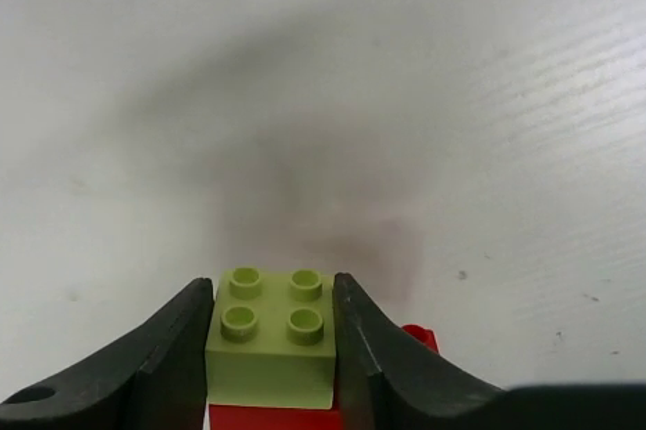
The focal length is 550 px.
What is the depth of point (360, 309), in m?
0.11
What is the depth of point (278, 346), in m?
0.13
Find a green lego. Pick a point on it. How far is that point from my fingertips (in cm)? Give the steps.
Where the fingertips would meet: at (274, 287), depth ≈ 14.9 cm
Green lego: at (270, 350), depth ≈ 12.6 cm
Ahead = object depth - fingertip depth = 12.6 - 14.9 = -2.3 cm
Right of the fingertips ≈ 0.0 cm
Down from the fingertips ≈ 1.2 cm
Straight-line distance = √(ahead² + right² + down²) = √((-2.3)² + 0.0² + 1.2²) = 2.6 cm
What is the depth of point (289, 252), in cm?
19.2
